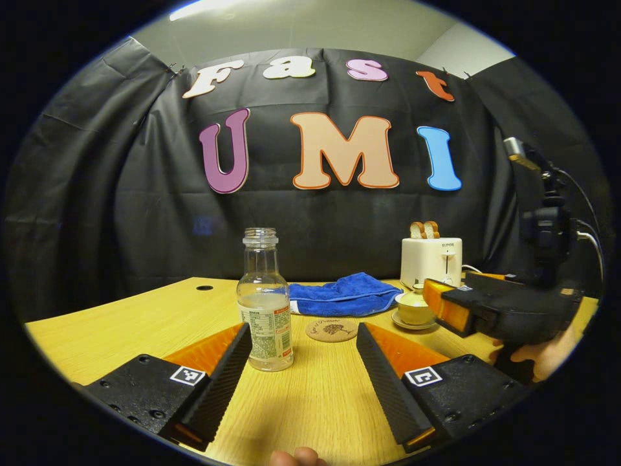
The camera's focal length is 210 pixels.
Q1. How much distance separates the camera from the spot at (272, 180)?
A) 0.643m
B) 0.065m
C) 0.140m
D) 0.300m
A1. A

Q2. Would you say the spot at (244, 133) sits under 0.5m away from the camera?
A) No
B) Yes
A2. A

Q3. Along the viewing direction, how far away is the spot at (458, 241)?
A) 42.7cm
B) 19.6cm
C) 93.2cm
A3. A

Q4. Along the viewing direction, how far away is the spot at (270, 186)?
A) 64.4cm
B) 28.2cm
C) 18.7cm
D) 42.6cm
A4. A

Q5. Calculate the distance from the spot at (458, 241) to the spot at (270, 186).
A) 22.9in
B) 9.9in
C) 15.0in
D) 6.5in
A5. A

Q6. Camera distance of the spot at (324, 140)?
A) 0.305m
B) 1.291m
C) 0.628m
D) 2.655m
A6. C

